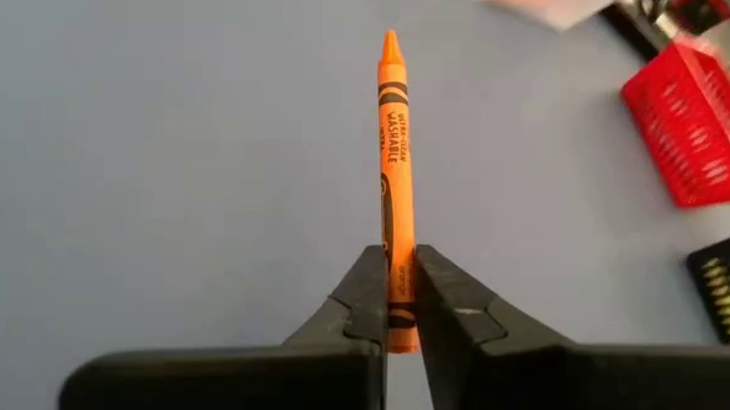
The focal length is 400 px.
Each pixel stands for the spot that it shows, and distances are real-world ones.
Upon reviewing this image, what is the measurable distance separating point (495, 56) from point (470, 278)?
24.2cm

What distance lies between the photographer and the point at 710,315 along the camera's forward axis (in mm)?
302

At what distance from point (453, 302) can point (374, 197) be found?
4.10 inches

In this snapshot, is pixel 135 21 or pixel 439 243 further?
pixel 439 243

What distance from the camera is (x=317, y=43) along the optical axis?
0.191 meters

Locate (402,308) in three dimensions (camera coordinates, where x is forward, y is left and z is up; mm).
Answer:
(97, -9, -25)

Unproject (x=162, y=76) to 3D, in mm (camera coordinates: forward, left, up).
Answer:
(143, 73, 46)

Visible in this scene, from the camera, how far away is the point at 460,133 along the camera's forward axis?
0.225 m

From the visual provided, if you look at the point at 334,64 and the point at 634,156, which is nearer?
the point at 334,64

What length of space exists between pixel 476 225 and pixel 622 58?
356 millimetres

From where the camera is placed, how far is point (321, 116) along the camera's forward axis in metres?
0.176

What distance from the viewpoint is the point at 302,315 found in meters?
0.138

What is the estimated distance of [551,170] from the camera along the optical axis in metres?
0.264

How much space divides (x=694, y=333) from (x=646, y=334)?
0.067 meters

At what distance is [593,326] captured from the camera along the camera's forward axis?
0.225 meters

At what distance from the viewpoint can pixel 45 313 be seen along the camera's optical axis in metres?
0.102

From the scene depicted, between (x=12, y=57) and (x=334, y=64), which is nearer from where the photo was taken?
(x=12, y=57)

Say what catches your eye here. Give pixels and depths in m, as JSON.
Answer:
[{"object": "orange crayon", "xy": [395, 143], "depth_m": 0.108}]
